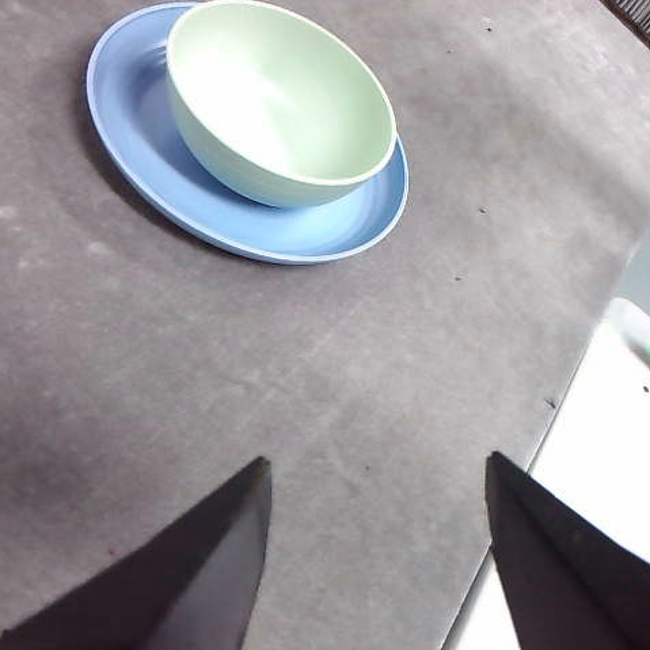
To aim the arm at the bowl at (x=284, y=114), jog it 0.066m left and 0.058m up.
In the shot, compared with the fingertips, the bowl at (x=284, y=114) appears higher.
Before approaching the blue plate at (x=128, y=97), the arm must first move 0.148m left and 0.069m up.
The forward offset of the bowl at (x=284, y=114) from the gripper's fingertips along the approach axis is 0.335m.
